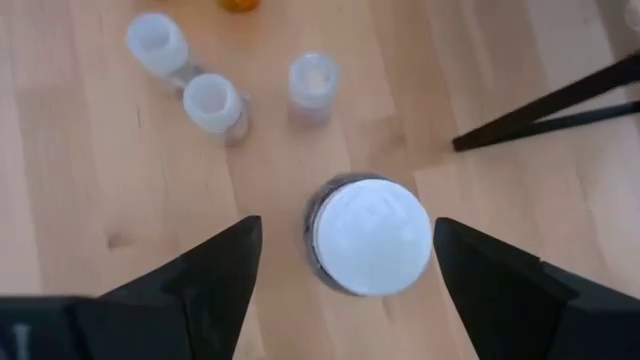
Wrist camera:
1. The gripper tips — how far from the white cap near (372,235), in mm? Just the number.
30
